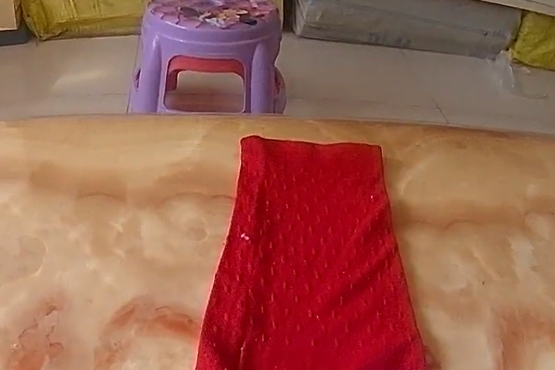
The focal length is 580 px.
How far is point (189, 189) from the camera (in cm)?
35.5
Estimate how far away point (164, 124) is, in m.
0.401
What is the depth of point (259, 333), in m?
0.279
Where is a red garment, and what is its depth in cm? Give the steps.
Location: (307, 326)
Opposite edges: (199, 342), (423, 359)
Size in pixels = √((423 − 199)² + (359 − 342)²) = 225 px
Physical size ≈ 10.9 cm
Depth = focal length × physical size ÷ size in pixels = 580 × 10.9 ÷ 225 = 28.1 cm
